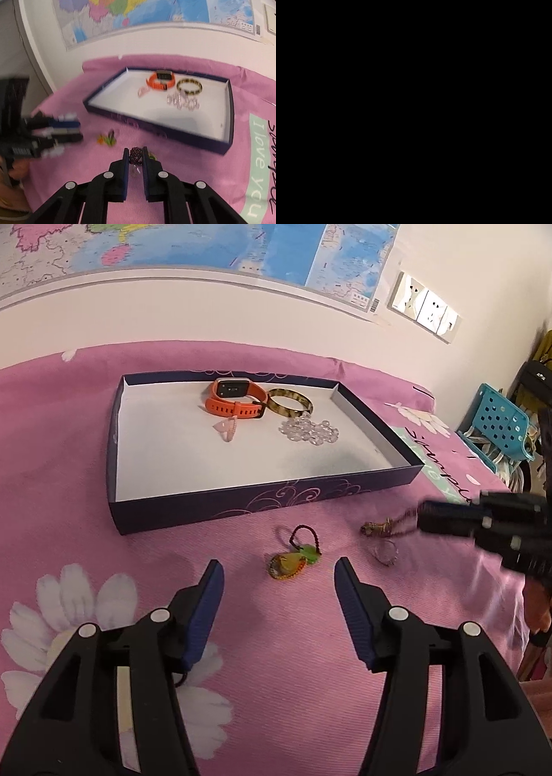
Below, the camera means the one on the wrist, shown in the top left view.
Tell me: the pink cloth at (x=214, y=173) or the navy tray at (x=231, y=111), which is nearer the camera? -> pink cloth
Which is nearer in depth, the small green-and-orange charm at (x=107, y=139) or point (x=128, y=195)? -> point (x=128, y=195)
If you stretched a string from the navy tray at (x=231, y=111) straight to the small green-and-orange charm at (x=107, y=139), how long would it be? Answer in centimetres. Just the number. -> 21.9
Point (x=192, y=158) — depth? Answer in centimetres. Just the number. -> 15.0
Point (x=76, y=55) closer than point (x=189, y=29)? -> nope
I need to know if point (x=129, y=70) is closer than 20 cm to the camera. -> nope
